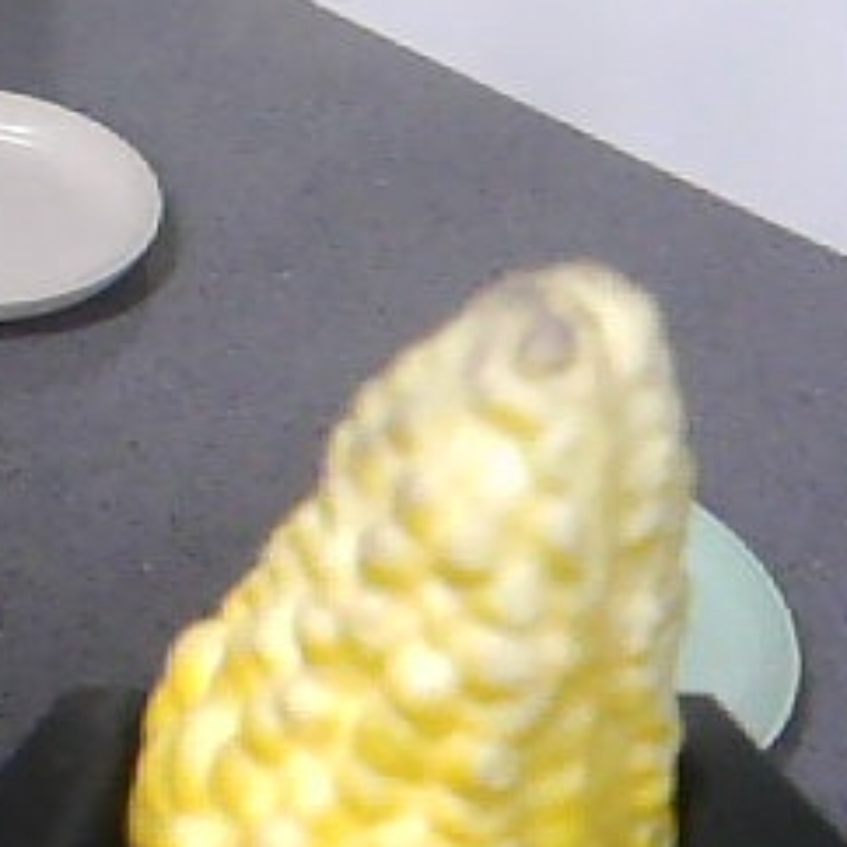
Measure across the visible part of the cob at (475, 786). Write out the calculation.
Actual size ≈ 3.2 cm
Opposite edges: (143, 752), (669, 806)
Size in pixels = √((669 − 143)² + (806 − 752)²) = 529 px
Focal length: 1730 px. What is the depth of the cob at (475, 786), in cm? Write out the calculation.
Depth = focal length × actual size ÷ size in pixels = 1730 × 3.2 ÷ 529 = 10.5 cm
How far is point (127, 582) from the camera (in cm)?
72.1
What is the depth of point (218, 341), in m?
0.860
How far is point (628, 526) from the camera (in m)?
0.104
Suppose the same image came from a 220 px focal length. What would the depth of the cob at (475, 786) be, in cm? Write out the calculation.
Depth = focal length × actual size ÷ size in pixels = 220 × 3.2 ÷ 529 = 1.3 cm
